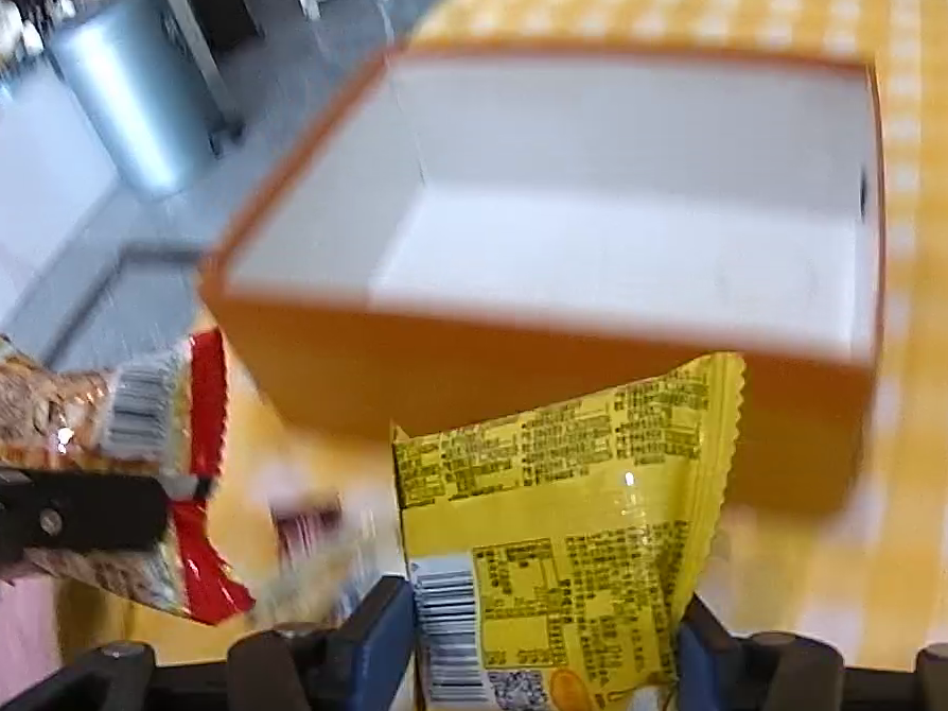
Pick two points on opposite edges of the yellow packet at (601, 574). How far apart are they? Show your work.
True size: about 4.8 cm
Edge pixels: (559, 403), (631, 691)
Apparent size = sqrt((631 - 559)^2 + (691 - 403)^2) = 297 px
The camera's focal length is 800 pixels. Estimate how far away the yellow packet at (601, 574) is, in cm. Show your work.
Depth = focal length * true size / apparent size = 800 * 4.8 / 297 = 12.9 cm
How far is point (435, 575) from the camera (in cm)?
13.6
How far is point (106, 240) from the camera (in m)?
1.370
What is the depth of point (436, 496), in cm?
13.9
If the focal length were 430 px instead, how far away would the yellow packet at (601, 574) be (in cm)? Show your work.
Depth = focal length * true size / apparent size = 430 * 4.8 / 297 = 6.9 cm
